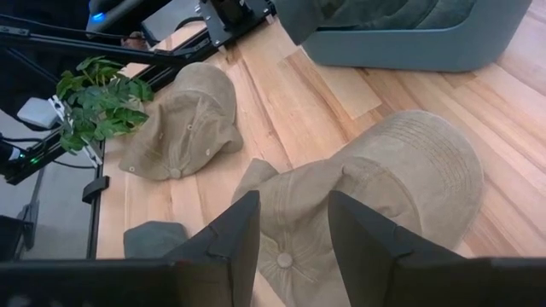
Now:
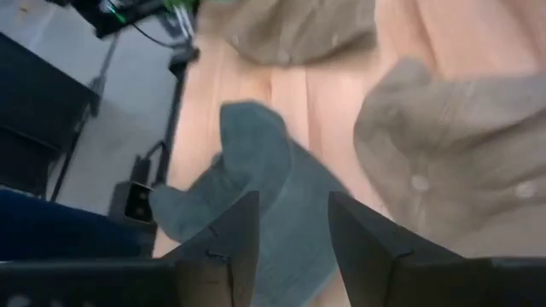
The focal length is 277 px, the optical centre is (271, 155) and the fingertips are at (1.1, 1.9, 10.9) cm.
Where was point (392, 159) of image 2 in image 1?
[264, 245]
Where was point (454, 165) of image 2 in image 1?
[307, 235]
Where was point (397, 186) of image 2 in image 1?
[270, 266]
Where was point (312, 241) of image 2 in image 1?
out of view
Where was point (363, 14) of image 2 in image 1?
[221, 129]
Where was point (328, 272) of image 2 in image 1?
out of view
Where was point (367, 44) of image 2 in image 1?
[233, 149]
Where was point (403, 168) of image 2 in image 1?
[273, 249]
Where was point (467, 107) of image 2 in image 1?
[292, 196]
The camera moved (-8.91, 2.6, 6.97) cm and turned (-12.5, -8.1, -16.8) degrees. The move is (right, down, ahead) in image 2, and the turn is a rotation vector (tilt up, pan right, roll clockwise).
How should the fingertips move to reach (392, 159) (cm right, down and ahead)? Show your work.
Match in image 1: (264, 245)
Lens distortion: small
With the camera's turn undone = (264, 245) rotated by (12.5, 8.1, 16.8) degrees = (286, 182)
Shift in x = 286 - 392 = -106 px
Pixels from centre = 286 - 271 = 15 px
Depth = (focal length * move right - pixels from centre * move ahead) / shift = (277 * (-8.91) - 15 * 6.97) / (-106) = (-2468.07 - 104.55) / (-106) = -2572.62 / (-106) = 24.3 cm
Right of the camera = (x - centre x) * depth / focal length = (392 - 271) * 24.3 / 277 = 10.6 cm
Down from the camera = (y - centre y) * depth / focal length = (159 - 155) * 24.3 / 277 = 0.4 cm
Offset = (right, down, depth) - fingertips = (10.6, 0.4, 24.3) - (1.1, 1.9, 10.9) = (9.5, -1.5, 13.4) cm
Would closing now pinch that exact spot? no
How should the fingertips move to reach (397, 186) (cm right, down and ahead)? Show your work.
Match in image 1: (270, 266)
Lens distortion: small
With the camera's turn undone = (270, 266) rotated by (12.5, 8.1, 16.8) degrees = (286, 202)
Shift in x = 286 - 397 = -111 px
Pixels from centre = 286 - 271 = 15 px
Depth = (focal length * move right - pixels from centre * move ahead) / shift = (277 * (-8.91) - 15 * 6.97) / (-111) = (-2468.07 - 104.55) / (-111) = -2572.62 / (-111) = 23.2 cm
Right of the camera = (x - centre x) * depth / focal length = (397 - 271) * 23.2 / 277 = 10.6 cm
Down from the camera = (y - centre y) * depth / focal length = (186 - 155) * 23.2 / 277 = 2.6 cm
Offset = (right, down, depth) - fingertips = (10.6, 2.6, 23.2) - (1.1, 1.9, 10.9) = (9.5, 0.7, 12.3) cm
Would closing now pinch that exact spot? no
